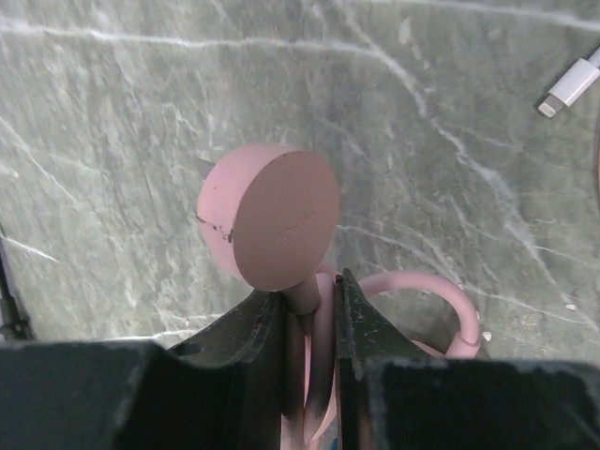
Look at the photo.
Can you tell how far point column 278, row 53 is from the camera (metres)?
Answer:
~0.186 metres
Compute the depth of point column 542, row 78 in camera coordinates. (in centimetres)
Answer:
~14.0 centimetres
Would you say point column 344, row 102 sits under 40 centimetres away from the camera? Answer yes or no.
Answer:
yes
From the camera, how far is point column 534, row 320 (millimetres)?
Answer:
~160 millimetres
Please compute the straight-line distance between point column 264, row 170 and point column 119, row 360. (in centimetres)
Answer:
~6.1 centimetres
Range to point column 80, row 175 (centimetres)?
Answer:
~26.5 centimetres
